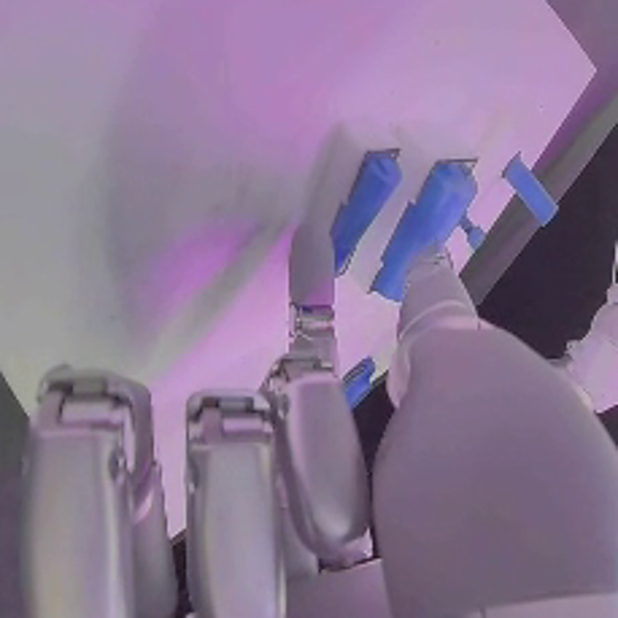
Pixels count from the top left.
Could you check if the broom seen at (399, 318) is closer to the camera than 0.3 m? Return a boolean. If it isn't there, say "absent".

absent

Measure how far the surface at (284, 160) and the surface at (171, 144) are from each other. Use metres.

~0.039 m

Judge whether the surface at (260, 130) lies more than 0.2 m away from the camera. Return a boolean.

false

Taking 0.26 m as the threshold, is the long blue block seen at (430, 228) beyond it from the camera? Return a boolean. If it isn't there, say "absent".

false

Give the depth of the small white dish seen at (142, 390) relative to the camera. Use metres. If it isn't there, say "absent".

absent

